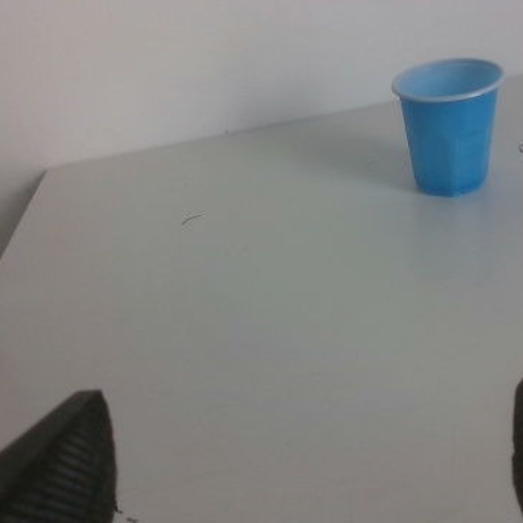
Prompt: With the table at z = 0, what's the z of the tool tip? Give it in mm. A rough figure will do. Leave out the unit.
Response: 141

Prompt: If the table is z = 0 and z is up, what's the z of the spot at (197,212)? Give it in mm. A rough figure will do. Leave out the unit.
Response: 0

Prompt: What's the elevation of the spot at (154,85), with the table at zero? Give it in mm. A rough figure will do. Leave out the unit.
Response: 62

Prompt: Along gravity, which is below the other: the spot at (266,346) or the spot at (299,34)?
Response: spot at (266,346)

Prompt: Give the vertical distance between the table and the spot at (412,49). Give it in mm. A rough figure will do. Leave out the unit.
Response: 48

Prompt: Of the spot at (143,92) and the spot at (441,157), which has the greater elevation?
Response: spot at (143,92)

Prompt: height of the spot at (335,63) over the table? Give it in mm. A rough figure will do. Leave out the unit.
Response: 49

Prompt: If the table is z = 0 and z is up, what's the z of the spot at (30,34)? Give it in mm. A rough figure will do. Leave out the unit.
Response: 124

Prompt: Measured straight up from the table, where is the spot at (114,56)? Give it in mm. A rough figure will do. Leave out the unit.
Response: 93

